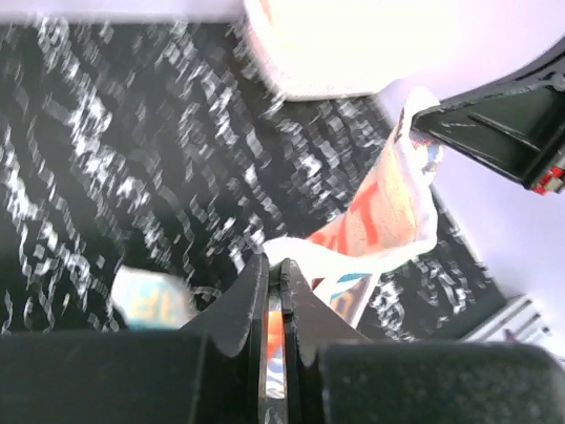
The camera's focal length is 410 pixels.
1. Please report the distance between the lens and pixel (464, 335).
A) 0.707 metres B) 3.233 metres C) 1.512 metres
A
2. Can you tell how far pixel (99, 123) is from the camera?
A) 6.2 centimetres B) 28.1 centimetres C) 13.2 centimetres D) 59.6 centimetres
D
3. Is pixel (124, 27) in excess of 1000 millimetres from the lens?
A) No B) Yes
A
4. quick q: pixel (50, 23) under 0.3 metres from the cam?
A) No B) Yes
A
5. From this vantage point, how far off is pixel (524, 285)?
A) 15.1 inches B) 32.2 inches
B
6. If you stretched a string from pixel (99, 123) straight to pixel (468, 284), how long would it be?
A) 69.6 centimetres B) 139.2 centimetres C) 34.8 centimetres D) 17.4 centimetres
A
